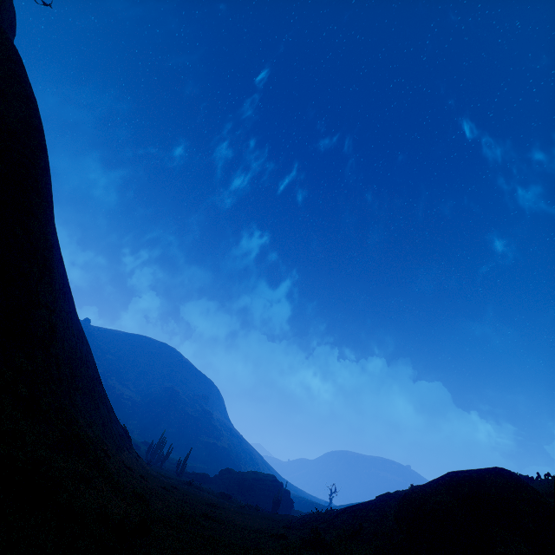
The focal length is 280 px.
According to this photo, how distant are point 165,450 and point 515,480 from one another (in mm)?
86641

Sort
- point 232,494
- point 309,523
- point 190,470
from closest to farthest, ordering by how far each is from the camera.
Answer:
1. point 309,523
2. point 232,494
3. point 190,470

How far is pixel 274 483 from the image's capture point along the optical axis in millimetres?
48938

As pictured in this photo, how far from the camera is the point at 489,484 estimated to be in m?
6.57

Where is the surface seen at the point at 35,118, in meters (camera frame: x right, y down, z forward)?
(-9.20, -6.04, 10.53)

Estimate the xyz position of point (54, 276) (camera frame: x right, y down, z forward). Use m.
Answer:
(-8.17, -0.05, 10.16)

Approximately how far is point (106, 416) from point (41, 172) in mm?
16538

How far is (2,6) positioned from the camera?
17.0m

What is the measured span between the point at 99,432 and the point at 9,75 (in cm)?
1523

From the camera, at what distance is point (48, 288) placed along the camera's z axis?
8.71 meters

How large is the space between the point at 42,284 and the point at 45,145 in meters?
6.13

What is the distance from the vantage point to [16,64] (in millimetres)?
10438

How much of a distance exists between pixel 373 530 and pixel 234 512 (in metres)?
11.3

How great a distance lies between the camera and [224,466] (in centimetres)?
7856

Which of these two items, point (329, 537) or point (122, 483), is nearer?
point (122, 483)

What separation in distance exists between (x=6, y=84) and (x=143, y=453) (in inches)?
2805

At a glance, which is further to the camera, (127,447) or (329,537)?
(127,447)

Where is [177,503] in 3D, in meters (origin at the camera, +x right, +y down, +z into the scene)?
(-3.98, 8.99, 11.04)

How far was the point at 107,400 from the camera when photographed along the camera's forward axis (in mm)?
23234

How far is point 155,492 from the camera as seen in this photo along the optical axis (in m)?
11.3

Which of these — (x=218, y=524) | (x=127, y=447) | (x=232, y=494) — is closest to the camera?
(x=218, y=524)

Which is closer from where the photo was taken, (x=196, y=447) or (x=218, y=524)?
(x=218, y=524)

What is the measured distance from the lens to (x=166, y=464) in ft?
198
